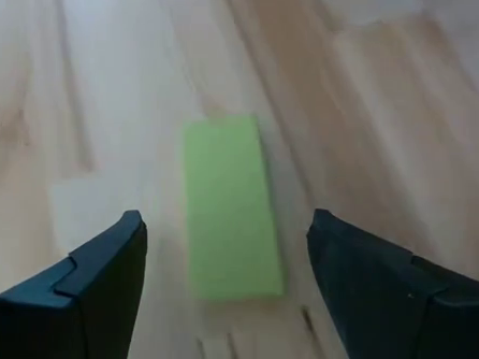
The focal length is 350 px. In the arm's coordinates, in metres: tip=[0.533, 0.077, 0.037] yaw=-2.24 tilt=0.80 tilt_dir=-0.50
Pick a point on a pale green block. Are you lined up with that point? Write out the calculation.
Pale green block: pixel (235, 266)
Where the gripper would land if lowered vertically: (231, 242)
Offset right in the picture ≈ 0.001 m
Offset up in the picture ≈ -0.008 m
Picture right, in the arm's axes = (cos(yaw), sin(yaw)) = (cos(-2.24), sin(-2.24)) = (-0.620, -0.784)
Picture up, in the arm's axes = (-sin(yaw), cos(yaw)) = (0.784, -0.620)
Move = offset right × picture right + offset up × picture up = 0.001 × (-0.620, -0.784) + (-0.008) × (0.784, -0.620) = (-0.007, 0.004) m
Target = tip + move = (0.533, 0.077) + (-0.007, 0.004) = (0.526, 0.081) m
Length of the move = √((-0.007)² + 0.004²) = 0.008 m
Lined up (within 0.02 m)? 0.008 < 0.02, so yes
